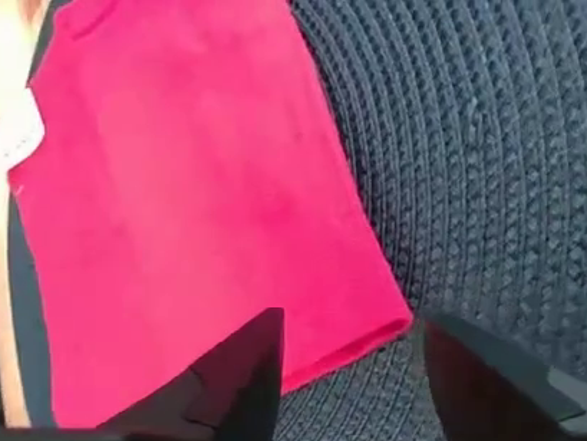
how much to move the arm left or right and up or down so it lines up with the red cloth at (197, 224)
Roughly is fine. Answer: 6 centimeters left, 0 centimeters up
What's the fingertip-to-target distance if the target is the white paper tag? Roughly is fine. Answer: 30 centimeters
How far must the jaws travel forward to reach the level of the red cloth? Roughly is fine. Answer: 8 centimeters
